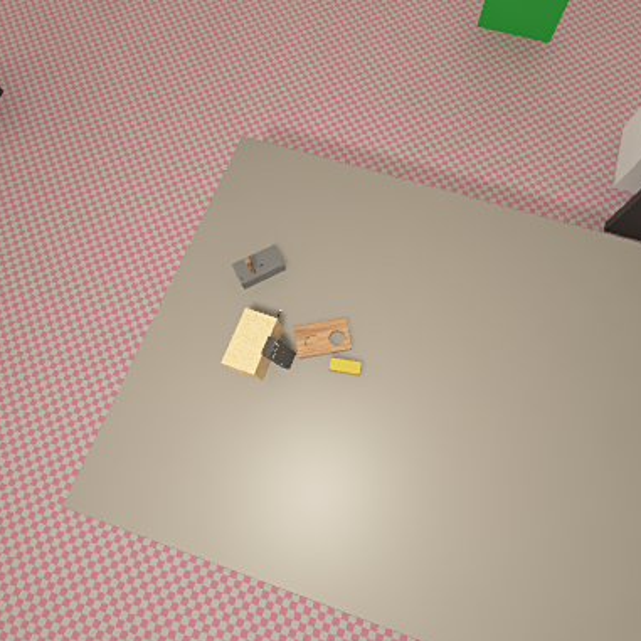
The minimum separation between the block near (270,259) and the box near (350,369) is 25.2 centimetres.
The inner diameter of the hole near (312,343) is 3.8 centimetres.
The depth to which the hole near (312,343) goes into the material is 0.7 centimetres.
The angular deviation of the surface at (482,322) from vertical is 90 deg.
